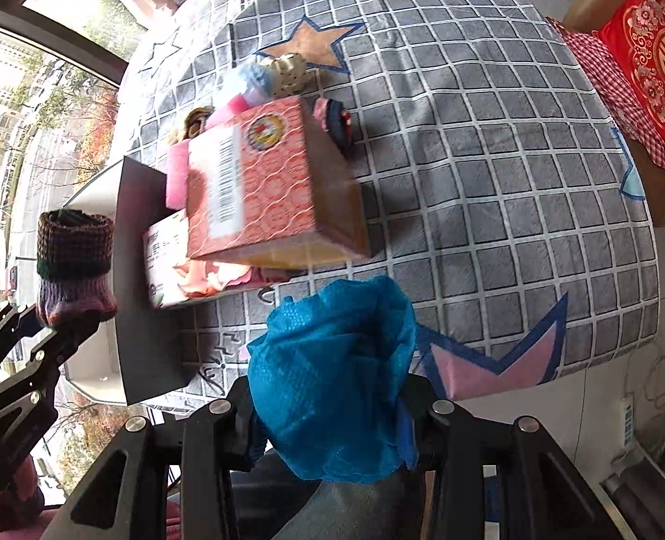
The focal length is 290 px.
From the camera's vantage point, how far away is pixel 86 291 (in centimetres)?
12.5

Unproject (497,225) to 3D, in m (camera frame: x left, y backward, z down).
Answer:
(-0.149, -0.231, -0.041)

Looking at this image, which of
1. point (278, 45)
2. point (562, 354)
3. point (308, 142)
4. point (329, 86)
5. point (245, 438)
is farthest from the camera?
point (278, 45)

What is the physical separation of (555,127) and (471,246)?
0.173 m

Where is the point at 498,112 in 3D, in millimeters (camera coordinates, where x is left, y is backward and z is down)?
(-170, -232, -164)

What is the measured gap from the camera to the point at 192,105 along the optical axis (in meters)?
0.353

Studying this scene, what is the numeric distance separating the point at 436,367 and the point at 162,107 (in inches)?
20.44

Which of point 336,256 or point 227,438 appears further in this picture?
point 336,256

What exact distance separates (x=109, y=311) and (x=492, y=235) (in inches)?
11.84

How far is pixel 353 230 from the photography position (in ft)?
0.665

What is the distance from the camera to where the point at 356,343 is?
0.284 ft

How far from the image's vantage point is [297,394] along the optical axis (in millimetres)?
76

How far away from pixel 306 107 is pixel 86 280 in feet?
0.523

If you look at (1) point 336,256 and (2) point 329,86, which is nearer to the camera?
(1) point 336,256

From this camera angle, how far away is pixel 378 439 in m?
0.083

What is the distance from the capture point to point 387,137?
265 mm

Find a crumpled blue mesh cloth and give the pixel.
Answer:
(334, 379)

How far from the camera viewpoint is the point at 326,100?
23.1 cm
